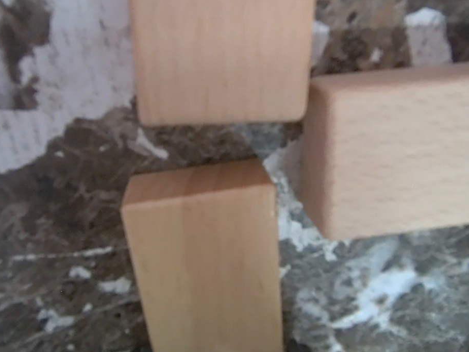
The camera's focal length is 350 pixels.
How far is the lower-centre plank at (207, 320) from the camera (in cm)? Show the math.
Actual size: about 3.0 cm
Edges: (145, 323), (282, 317)
Apparent size = sqrt((282 - 145)^2 + (323 - 317)^2) = 137 px
Depth = focal length * actual size / apparent size = 350 * 3.0 / 137 = 7.7 cm
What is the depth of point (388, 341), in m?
0.101
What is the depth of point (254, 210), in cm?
6.8
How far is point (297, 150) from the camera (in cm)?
7.7
